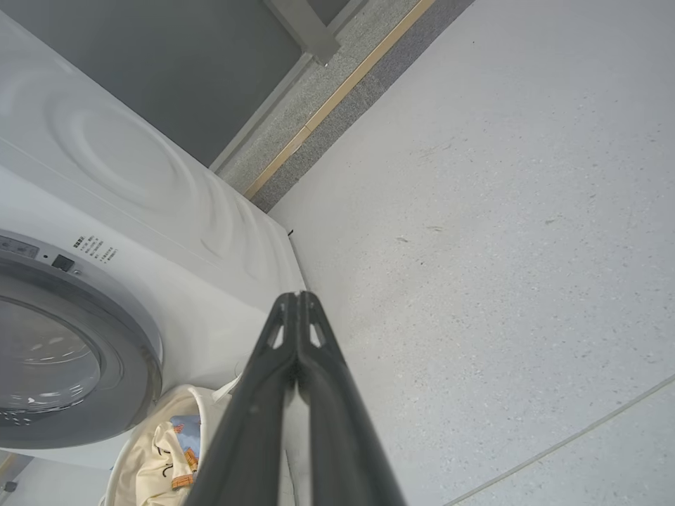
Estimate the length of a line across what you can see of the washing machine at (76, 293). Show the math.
Physical size: about 81.7 cm
Endpoints: (76, 69), (76, 463)
Apparent size = 463 - 69 = 394 px
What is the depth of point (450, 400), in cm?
49.4
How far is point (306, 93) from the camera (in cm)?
116.7
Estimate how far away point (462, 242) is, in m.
0.615
